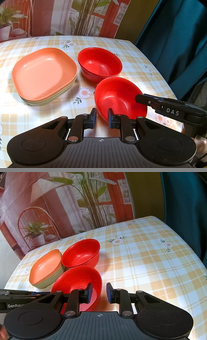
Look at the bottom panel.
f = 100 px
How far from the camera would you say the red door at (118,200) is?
44.1 cm
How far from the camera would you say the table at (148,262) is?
22.7 cm
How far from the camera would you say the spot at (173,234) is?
26.6 cm
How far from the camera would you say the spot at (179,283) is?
15.3 cm
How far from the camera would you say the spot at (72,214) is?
52.9 cm
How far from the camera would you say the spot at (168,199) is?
36.1 cm
